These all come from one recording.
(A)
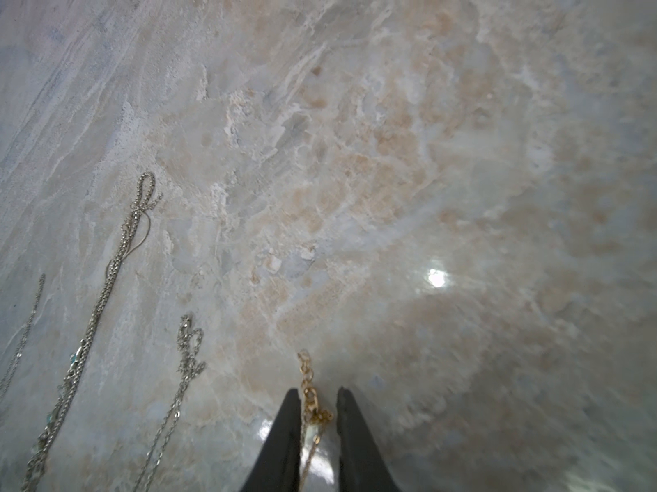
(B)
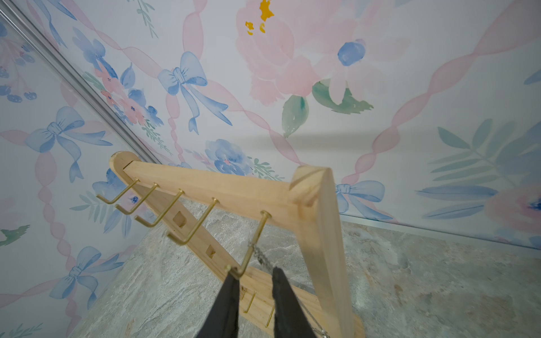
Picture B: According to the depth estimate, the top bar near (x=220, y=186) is five inches from the camera.
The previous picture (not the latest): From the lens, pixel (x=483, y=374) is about three inches away.
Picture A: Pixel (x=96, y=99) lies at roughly nine inches from the camera.
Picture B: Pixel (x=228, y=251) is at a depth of twenty inches.
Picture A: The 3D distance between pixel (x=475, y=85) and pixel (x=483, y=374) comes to four inches.
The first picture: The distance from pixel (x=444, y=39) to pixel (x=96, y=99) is eleven inches.
